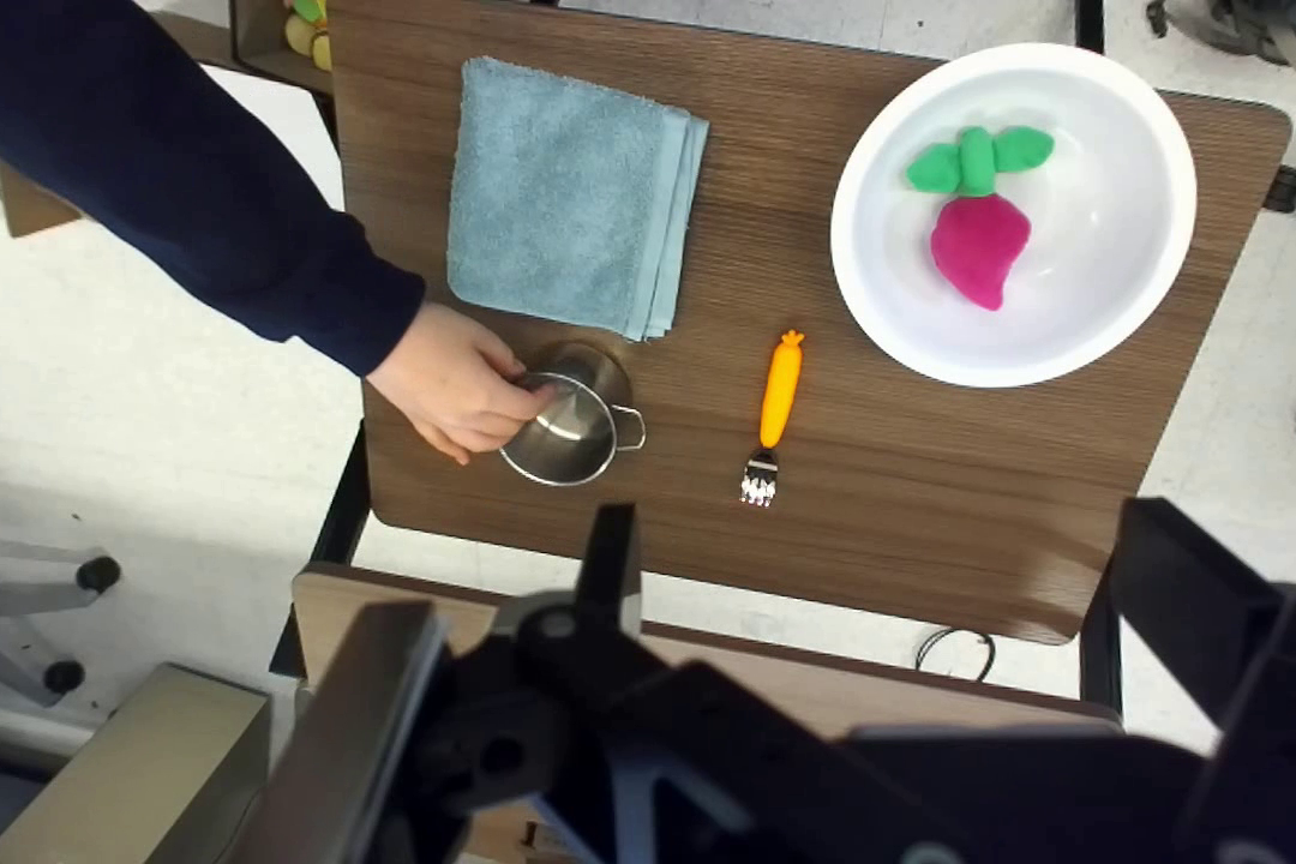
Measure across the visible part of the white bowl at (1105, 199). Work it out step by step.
Actual size ≈ 20.9 cm
Edges: (832, 216), (1194, 216)
Size in pixels = 1194 − 832 = 362 px
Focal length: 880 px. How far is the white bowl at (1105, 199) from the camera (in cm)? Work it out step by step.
Depth = focal length × actual size ÷ size in pixels = 880 × 20.9 ÷ 362 = 50.8 cm
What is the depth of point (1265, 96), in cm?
114.2
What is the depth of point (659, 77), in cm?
57.1
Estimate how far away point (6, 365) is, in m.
1.657
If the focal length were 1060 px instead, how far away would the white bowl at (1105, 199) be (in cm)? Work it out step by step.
Depth = focal length × actual size ÷ size in pixels = 1060 × 20.9 ÷ 362 = 61.2 cm
